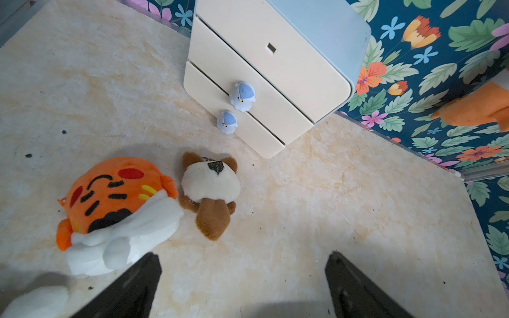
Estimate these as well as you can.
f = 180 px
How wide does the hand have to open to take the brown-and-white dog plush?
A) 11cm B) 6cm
B)
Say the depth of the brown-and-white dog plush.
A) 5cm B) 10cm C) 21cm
C)
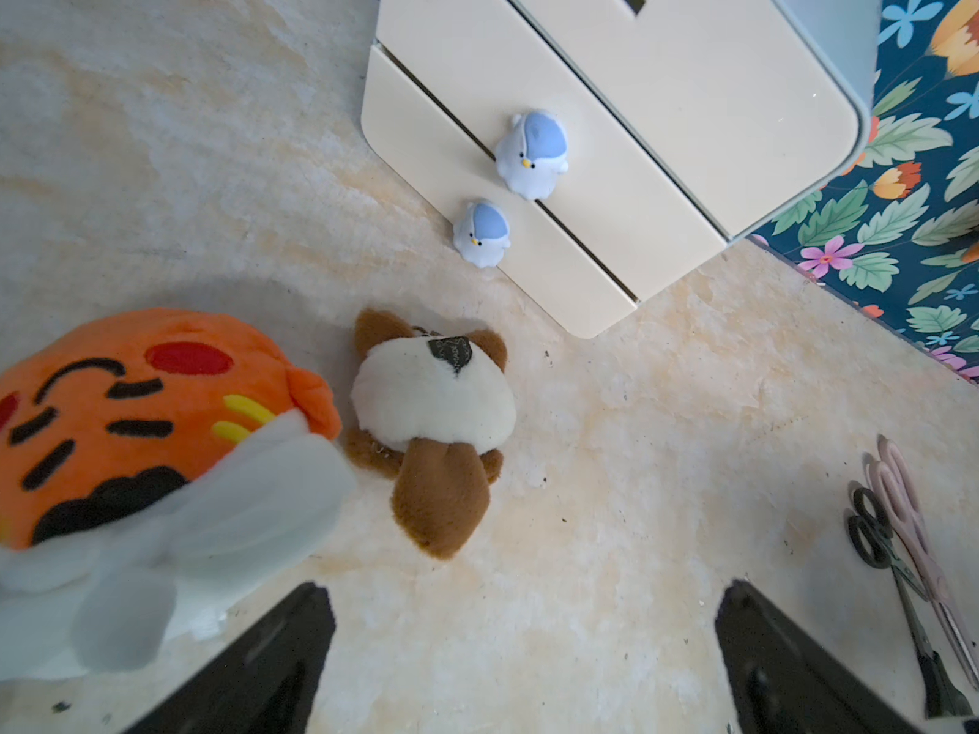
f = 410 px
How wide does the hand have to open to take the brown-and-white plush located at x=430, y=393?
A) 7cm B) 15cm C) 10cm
A)
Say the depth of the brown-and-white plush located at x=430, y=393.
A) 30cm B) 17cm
B)
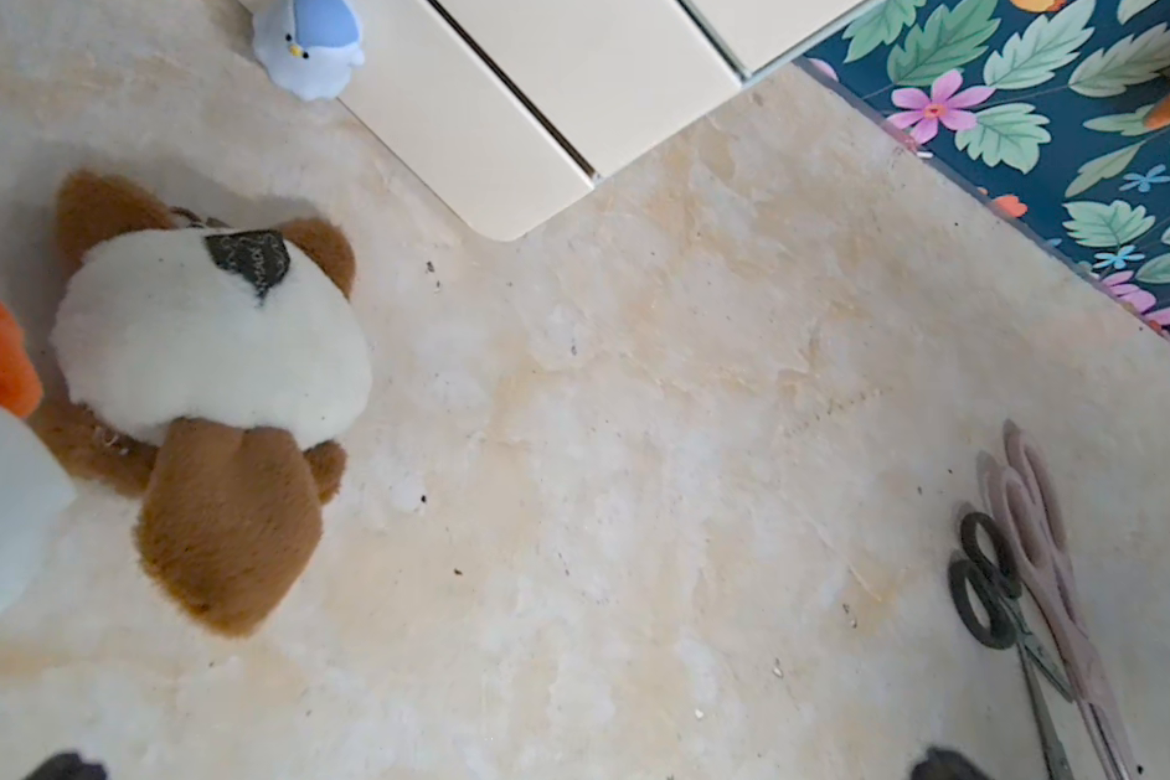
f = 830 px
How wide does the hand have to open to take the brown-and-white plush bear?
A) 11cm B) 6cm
B)
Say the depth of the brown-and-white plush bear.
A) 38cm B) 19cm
B)
